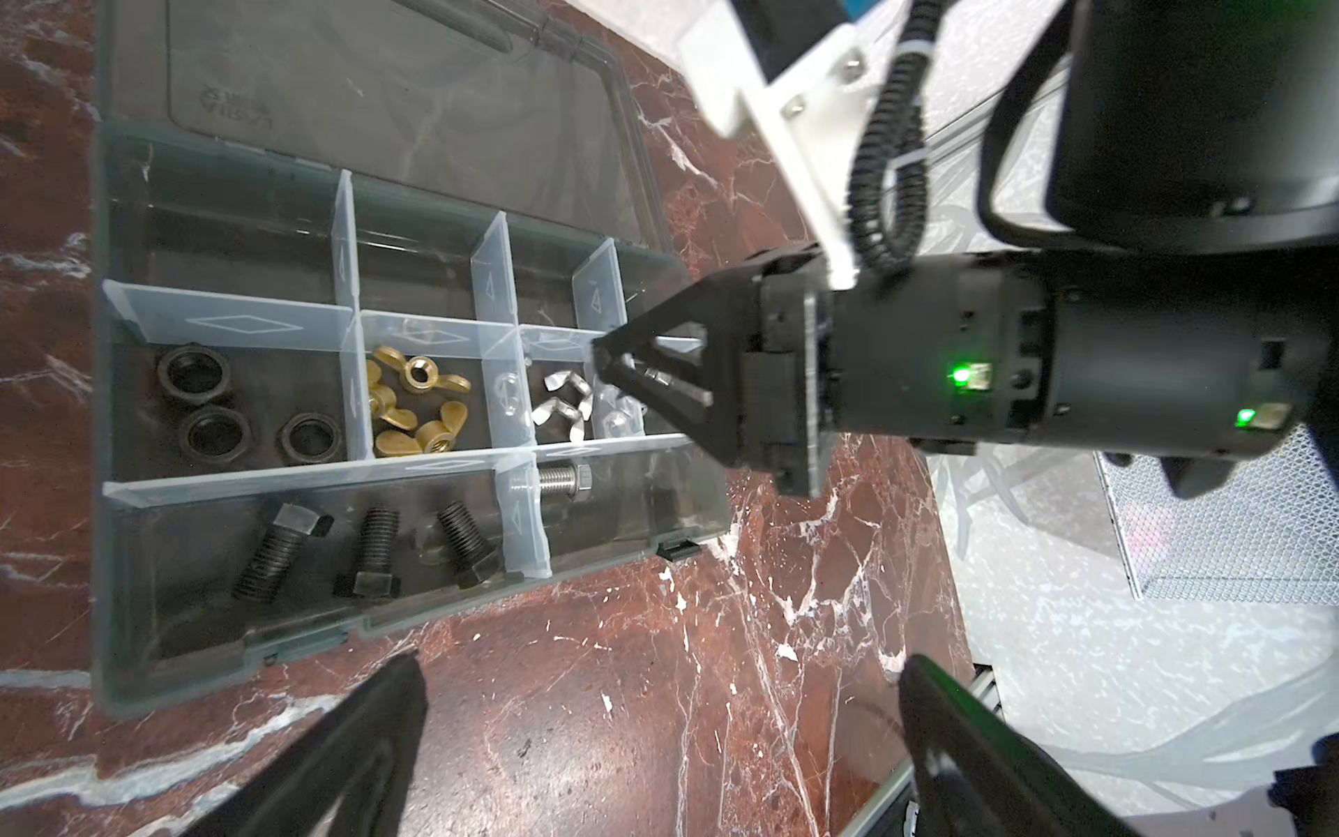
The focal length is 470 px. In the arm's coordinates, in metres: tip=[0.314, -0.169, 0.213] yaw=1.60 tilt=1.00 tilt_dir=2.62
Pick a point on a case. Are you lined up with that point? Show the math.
Case: pixel (109, 579)
Spot straight below the gripper: (412, 630)
Offset right in the image ≈ -0.103 m
Offset up in the image ≈ 0.021 m
Image right, in the arm's axes = (cos(yaw), sin(yaw)) = (cos(1.60), sin(1.60)) = (-0.029, 1.000)
Image up, in the arm's axes = (-sin(yaw), cos(yaw)) = (-1.000, -0.029)
Move = offset right × image right + offset up × image up = -0.103 × (-0.029, 1.000) + 0.021 × (-1.000, -0.029) = (-0.018, -0.104) m
Goal = tip + move = (0.314, -0.169) + (-0.018, -0.104) = (0.296, -0.273) m
Length of the move = √((-0.018)² + (-0.104)²) = 0.106 m
Lined up (within 0.02 m)? 0.106 ≥ 0.02, so no
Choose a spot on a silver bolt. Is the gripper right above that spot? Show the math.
Silver bolt: pixel (555, 482)
Spot straight below the gripper: (412, 630)
Offset right in the image ≈ 0.064 m
Offset up in the image ≈ 0.077 m
Image right, in the arm's axes = (cos(yaw), sin(yaw)) = (cos(1.60), sin(1.60)) = (-0.029, 1.000)
Image up, in the arm's axes = (-sin(yaw), cos(yaw)) = (-1.000, -0.029)
Move = offset right × image right + offset up × image up = 0.064 × (-0.029, 1.000) + 0.077 × (-1.000, -0.029) = (-0.079, 0.062) m
Goal = tip + move = (0.314, -0.169) + (-0.079, 0.062) = (0.235, -0.107) m
Length of the move = √((-0.079)² + 0.062²) = 0.100 m
Lined up (within 0.02 m)? 0.100 ≥ 0.02, so no
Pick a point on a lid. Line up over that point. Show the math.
Lid: pixel (398, 109)
Spot straight below the gripper: (412, 630)
Offset right in the image ≈ -0.055 m
Offset up in the image ≈ 0.284 m
Image right, in the arm's axes = (cos(yaw), sin(yaw)) = (cos(1.60), sin(1.60)) = (-0.029, 1.000)
Image up, in the arm's axes = (-sin(yaw), cos(yaw)) = (-1.000, -0.029)
Move = offset right × image right + offset up × image up = -0.055 × (-0.029, 1.000) + 0.284 × (-1.000, -0.029) = (-0.282, -0.063) m
Goal = tip + move = (0.314, -0.169) + (-0.282, -0.063) = (0.032, -0.232) m
Length of the move = √((-0.282)² + (-0.063)²) = 0.289 m
Already lined up (within 0.02 m)? 0.289 ≥ 0.02, so no
